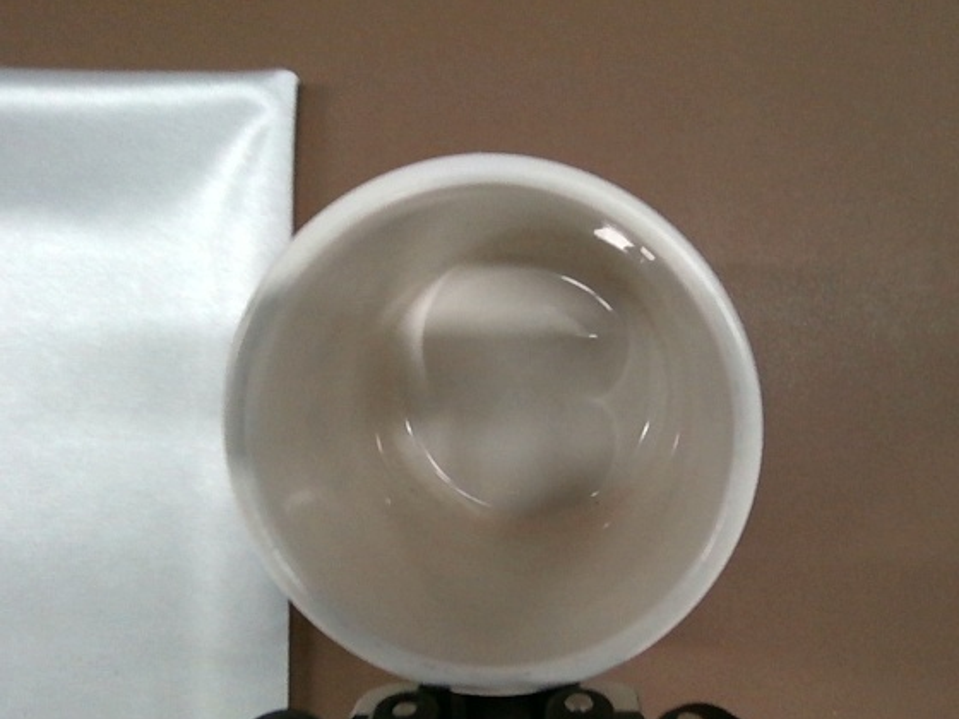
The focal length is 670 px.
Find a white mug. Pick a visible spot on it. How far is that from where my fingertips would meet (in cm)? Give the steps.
Where the fingertips would meet: pixel (508, 651), depth: about 16.4 cm
White mug: pixel (492, 415), depth: about 19.3 cm
Ahead = object depth - fingertip depth = 19.3 - 16.4 = 2.9 cm
Right of the fingertips: about -0.7 cm
Down from the fingertips: about -5.8 cm
Distance = sqrt(ahead^2 + right^2 + down^2) = sqrt(2.9^2 + (-0.7)^2 + (-5.8)^2) = 6.5 cm
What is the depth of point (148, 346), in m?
0.209
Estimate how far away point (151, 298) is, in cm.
20.7
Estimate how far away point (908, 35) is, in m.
0.190
